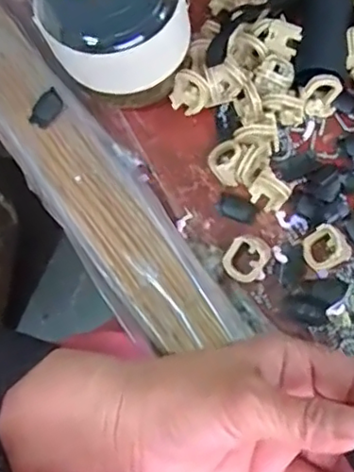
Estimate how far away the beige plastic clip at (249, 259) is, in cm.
31.6
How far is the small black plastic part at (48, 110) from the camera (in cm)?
33.7
